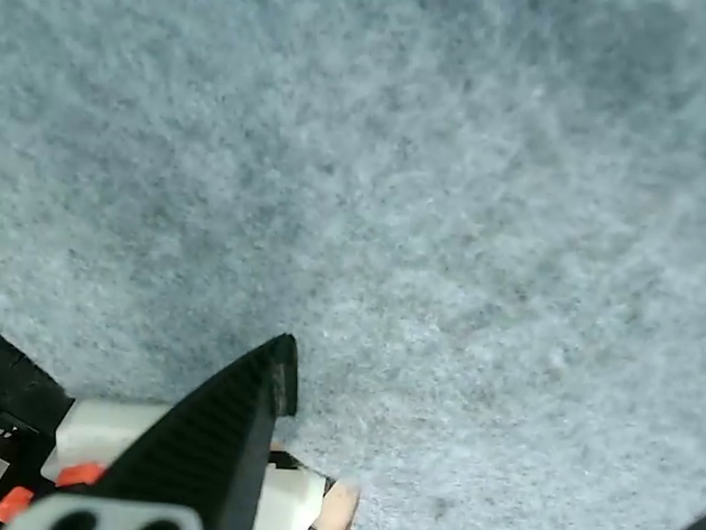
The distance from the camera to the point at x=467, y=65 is 4.1 inches.
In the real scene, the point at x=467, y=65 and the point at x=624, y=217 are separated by 2.1 inches, point to point.
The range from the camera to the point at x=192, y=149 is 4.8 inches.
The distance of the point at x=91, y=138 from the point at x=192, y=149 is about 1.0 inches.
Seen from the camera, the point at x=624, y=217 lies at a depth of 4.7 inches.
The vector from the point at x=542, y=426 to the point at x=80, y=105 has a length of 6.4 inches.
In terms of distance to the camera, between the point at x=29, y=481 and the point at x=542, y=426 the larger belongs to the point at x=29, y=481.
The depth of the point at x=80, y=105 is 4.6 inches.
